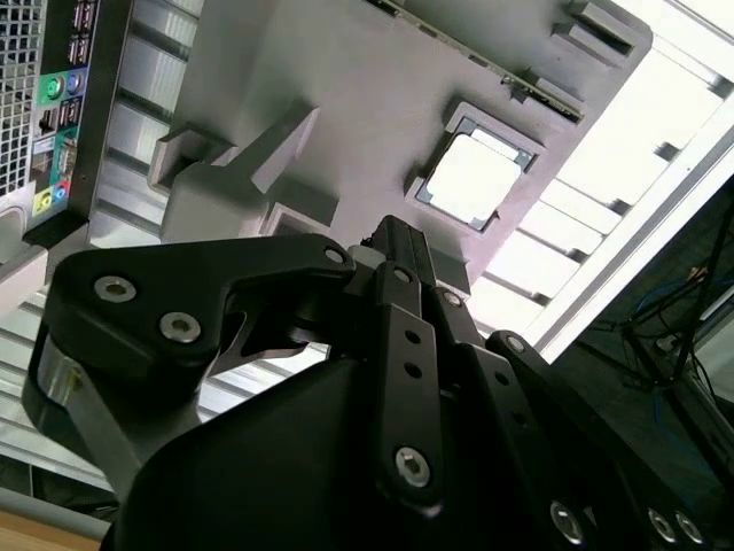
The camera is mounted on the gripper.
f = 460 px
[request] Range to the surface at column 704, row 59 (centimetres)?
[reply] around 23.8 cm
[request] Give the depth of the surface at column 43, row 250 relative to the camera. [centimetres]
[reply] around 26.1 cm
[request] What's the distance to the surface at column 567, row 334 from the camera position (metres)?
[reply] around 0.334 m
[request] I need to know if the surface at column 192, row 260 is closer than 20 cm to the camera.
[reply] yep
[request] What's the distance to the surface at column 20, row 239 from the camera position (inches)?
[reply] around 10.1 in
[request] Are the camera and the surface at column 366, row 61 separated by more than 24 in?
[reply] nope
